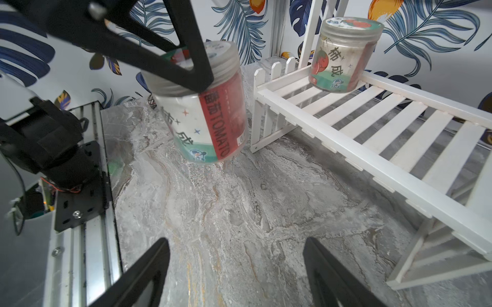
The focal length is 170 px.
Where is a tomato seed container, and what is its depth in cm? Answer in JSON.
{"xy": [349, 35], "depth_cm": 24.1}
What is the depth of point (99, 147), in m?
0.396
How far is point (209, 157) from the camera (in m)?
0.165
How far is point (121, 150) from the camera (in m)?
0.397
